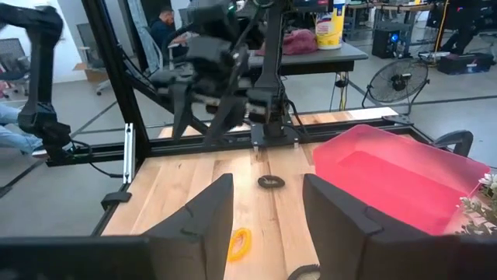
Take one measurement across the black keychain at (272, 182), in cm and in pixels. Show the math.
True size ≈ 5.7 cm
Edges: (258, 182), (284, 182)
Apparent size = 284 - 258 = 26 px
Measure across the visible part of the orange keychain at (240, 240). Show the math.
True size ≈ 5.8 cm
Edges: (235, 260), (244, 228)
Apparent size = sqrt((244 - 235)^2 + (260 - 228)^2) = 33 px
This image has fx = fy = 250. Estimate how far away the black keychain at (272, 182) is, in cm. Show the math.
Depth = focal length * true size / apparent size = 250 * 5.7 / 26 = 54.8 cm
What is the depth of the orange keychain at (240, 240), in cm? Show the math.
Depth = focal length * true size / apparent size = 250 * 5.8 / 33 = 43.9 cm
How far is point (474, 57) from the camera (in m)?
3.41
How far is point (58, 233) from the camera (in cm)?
161.6
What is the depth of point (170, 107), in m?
0.40
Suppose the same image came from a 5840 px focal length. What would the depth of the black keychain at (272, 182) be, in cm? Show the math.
Depth = focal length * true size / apparent size = 5840 * 5.7 / 26 = 1280.3 cm
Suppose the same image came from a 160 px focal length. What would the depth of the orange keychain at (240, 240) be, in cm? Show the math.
Depth = focal length * true size / apparent size = 160 * 5.8 / 33 = 28.1 cm
